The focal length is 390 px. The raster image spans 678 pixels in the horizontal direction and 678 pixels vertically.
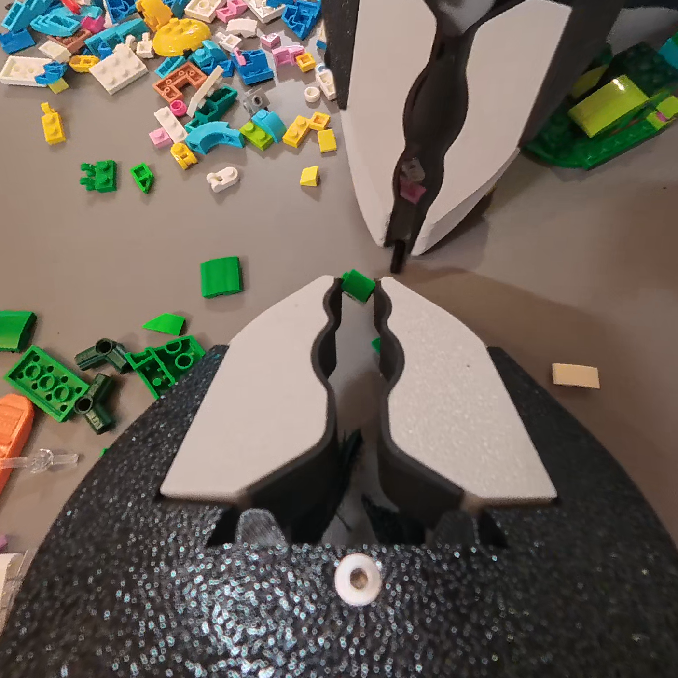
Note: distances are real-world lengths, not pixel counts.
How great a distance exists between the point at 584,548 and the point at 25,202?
0.803ft

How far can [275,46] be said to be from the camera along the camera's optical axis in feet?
0.666

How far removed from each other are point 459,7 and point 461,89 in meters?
0.033

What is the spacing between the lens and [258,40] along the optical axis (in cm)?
20.5

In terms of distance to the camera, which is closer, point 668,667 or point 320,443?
point 668,667

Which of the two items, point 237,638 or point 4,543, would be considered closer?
point 237,638

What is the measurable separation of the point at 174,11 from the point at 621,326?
0.279m

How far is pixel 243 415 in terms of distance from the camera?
7.9cm

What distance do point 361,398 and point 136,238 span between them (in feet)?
0.412

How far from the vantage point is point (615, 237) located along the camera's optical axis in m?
0.165

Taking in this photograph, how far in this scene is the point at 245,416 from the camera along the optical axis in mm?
79

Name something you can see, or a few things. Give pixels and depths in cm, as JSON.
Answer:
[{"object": "partly built green model", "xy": [618, 102], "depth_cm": 15.5}, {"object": "pin", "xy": [396, 260], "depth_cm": 16.5}, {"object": "tan tile", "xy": [575, 375], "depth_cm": 14.7}, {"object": "small green brick", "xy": [359, 287], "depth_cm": 14.4}]

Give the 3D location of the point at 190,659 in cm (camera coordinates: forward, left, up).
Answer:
(4.7, 1.6, -3.5)

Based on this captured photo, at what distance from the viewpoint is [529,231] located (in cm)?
16.9

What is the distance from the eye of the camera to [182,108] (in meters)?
0.190

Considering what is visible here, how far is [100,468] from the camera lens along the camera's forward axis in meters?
0.070

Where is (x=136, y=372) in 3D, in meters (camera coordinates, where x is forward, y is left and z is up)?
(0.155, 0.078, -0.012)

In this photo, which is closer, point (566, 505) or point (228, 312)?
point (566, 505)
